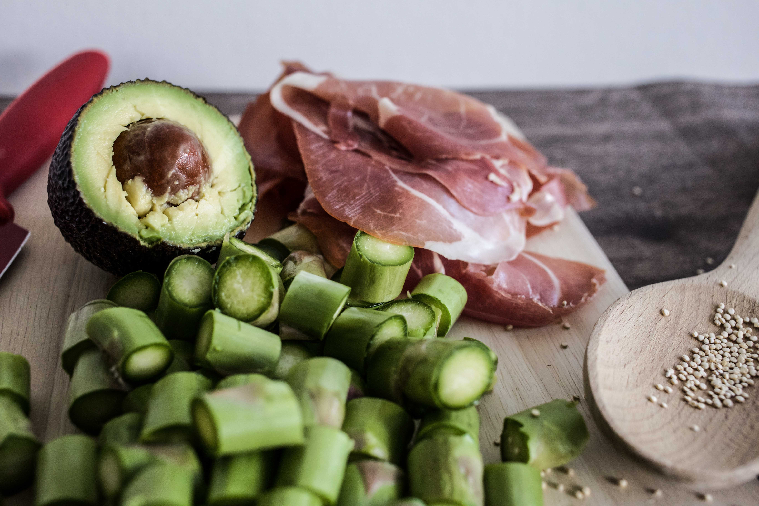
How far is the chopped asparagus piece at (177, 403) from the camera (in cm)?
39.0
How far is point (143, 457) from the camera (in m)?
0.379
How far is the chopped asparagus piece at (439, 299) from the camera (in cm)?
46.1
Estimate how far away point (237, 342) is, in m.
0.413
